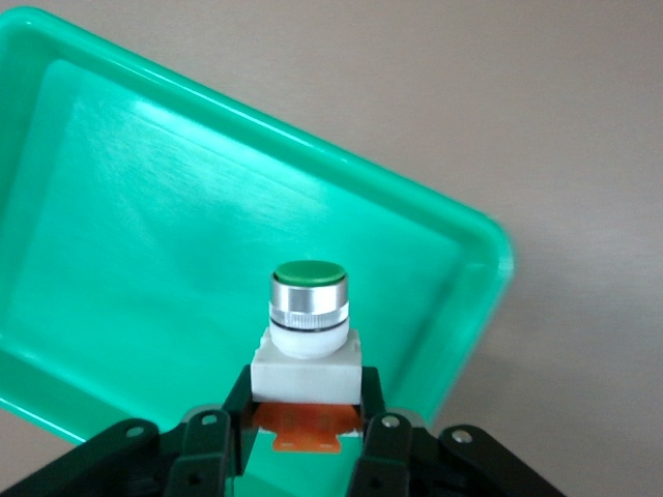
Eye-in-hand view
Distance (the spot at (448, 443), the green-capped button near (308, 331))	52 millimetres.
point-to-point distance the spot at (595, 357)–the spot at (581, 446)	63 millimetres.
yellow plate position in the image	No yellow plate in this image.
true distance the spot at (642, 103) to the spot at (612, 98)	17 millimetres.
